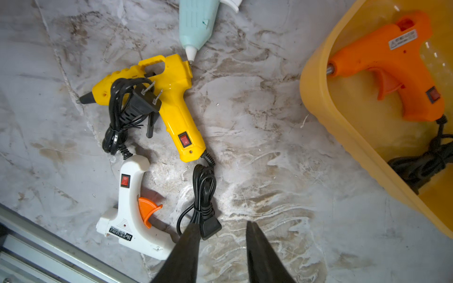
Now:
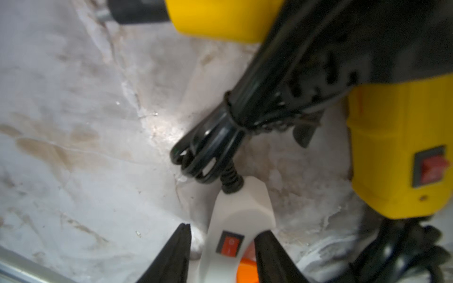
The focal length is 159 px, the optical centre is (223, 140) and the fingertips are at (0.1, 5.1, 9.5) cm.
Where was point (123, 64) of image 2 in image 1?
[87, 115]
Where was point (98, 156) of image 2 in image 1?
[76, 153]
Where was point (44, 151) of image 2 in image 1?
[52, 154]
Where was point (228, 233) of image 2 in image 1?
[123, 174]
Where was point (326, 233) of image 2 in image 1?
[184, 183]
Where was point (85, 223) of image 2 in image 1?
[67, 191]
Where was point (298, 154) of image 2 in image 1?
[160, 144]
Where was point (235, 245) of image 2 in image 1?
[127, 180]
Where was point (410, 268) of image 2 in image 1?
[201, 180]
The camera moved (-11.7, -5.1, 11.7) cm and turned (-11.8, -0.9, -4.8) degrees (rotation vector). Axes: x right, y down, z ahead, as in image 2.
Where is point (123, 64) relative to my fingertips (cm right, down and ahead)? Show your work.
Same point in image 1: (87, 115)
Lens distortion: small
Corrected for the turn = (87, 115) rotated by (11.8, 0.9, 4.8) degrees = (87, 68)
Disparity in x = 87 - 123 = -36 px
Pixels from centre = 87 - 223 = -136 px
Depth = (focal length × move right - pixels from centre × move ahead) / disparity = (159 × (-11.7) - (-136) × 11.7) / (-36) = (-1860.3 - (-1591.2)) / (-36) = -269.1 / (-36) = 7.5 cm
Right of the camera ≈ -4.7 cm
Down from the camera ≈ -3.4 cm
Offset = (right, down, depth) - fingertips = (-4.7, -3.4, 7.5) - (0.1, 5.1, 9.5) = (-4.8, -8.5, -2.0) cm
Would the fingertips close on that exact spot? no
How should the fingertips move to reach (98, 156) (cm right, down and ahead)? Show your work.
Same point in image 1: (76, 153)
Lens distortion: small
Corrected for the turn = (76, 153) rotated by (11.8, 0.9, 4.8) degrees = (80, 108)
Disparity in y = 108 - 156 = -48 px
Pixels from centre = 108 - 140 = -32 px
Depth = (focal length × move down - pixels from centre × move ahead) / disparity = (159 × (-5.1) - (-32) × 11.7) / (-48) = (-810.9 - (-374.4)) / (-48) = -436.5 / (-48) = 9.1 cm
Right of the camera = (x - centre x) × depth / focal length = (98 - 223) × 9.1 / 159 = -7.2 cm
Down from the camera = (y - centre y) × depth / focal length = (156 - 140) × 9.1 / 159 = 0.9 cm
Offset = (right, down, depth) - fingertips = (-7.2, 0.9, 9.1) - (0.1, 5.1, 9.5) = (-7.3, -4.2, -0.4) cm
Would the fingertips close on that exact spot? no
